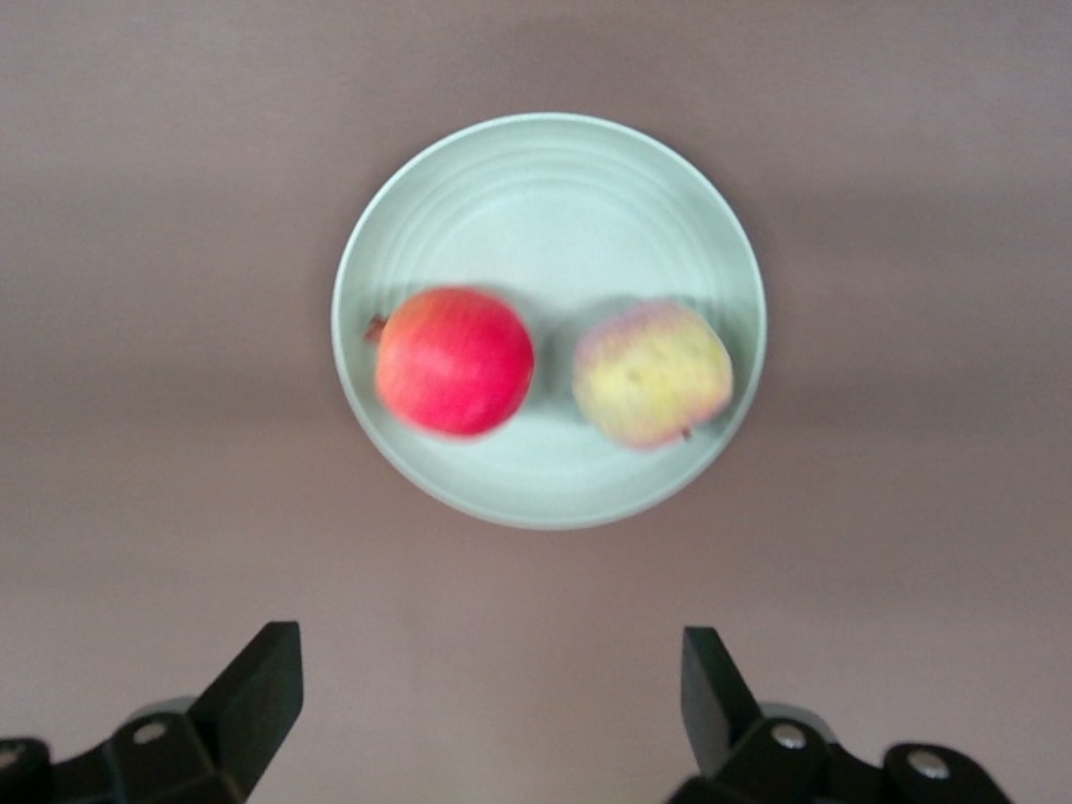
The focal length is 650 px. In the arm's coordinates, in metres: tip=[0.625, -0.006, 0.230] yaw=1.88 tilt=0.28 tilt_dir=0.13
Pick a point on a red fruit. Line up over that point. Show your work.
Red fruit: at (456, 360)
Going straight down, the gripper lands at: (532, 386)
Offset right in the image ≈ -0.034 m
Offset up in the image ≈ 0.021 m
Image right, in the arm's axes = (cos(yaw), sin(yaw)) = (cos(1.88), sin(1.88)) = (-0.304, 0.953)
Image up, in the arm's axes = (-sin(yaw), cos(yaw)) = (-0.953, -0.304)
Move = offset right * image right + offset up * image up = -0.034 * (-0.304, 0.953) + 0.021 * (-0.953, -0.304) = (-0.010, -0.039) m
Target = tip + move = (0.625, -0.006) + (-0.010, -0.039) = (0.615, -0.045) m
Length of the move = sqrt((-0.010)^2 + (-0.039)^2) = 0.040 m
Lined up to begin with (within 0.02 m)? 0.040 >= 0.02, so no
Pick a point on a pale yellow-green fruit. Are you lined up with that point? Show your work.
Pale yellow-green fruit: at (654, 369)
Going straight down, the gripper lands at: (532, 386)
Offset right in the image ≈ 0.058 m
Offset up in the image ≈ 0.017 m
Image right, in the arm's axes = (cos(yaw), sin(yaw)) = (cos(1.88), sin(1.88)) = (-0.304, 0.953)
Image up, in the arm's axes = (-sin(yaw), cos(yaw)) = (-0.953, -0.304)
Move = offset right * image right + offset up * image up = 0.058 * (-0.304, 0.953) + 0.017 * (-0.953, -0.304) = (-0.034, 0.050) m
Target = tip + move = (0.625, -0.006) + (-0.034, 0.050) = (0.591, 0.044) m
Length of the move = sqrt((-0.034)^2 + 0.050^2) = 0.060 m
Lined up (within 0.02 m)? 0.060 >= 0.02, so no
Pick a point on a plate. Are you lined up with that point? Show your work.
Plate: at (572, 216)
Going straight down, the gripper lands at: (532, 386)
Offset right in the image ≈ 0.020 m
Offset up in the image ≈ 0.079 m
Image right, in the arm's axes = (cos(yaw), sin(yaw)) = (cos(1.88), sin(1.88)) = (-0.304, 0.953)
Image up, in the arm's axes = (-sin(yaw), cos(yaw)) = (-0.953, -0.304)
Move = offset right * image right + offset up * image up = 0.020 * (-0.304, 0.953) + 0.079 * (-0.953, -0.304) = (-0.081, -0.005) m
Target = tip + move = (0.625, -0.006) + (-0.081, -0.005) = (0.544, -0.011) m
Length of the move = sqrt((-0.081)^2 + (-0.005)^2) = 0.081 m
Lined up (within 0.02 m)? 0.081 >= 0.02, so no
